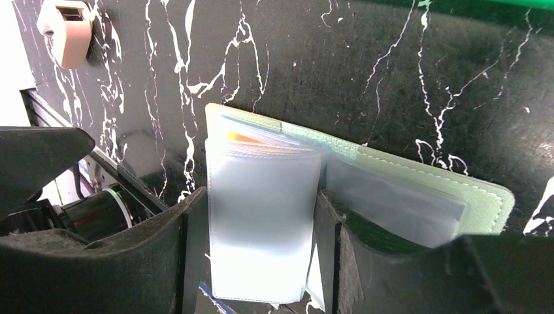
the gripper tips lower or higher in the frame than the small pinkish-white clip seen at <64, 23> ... lower
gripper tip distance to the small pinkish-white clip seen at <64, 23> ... 23.3 cm
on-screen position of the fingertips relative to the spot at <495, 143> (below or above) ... below
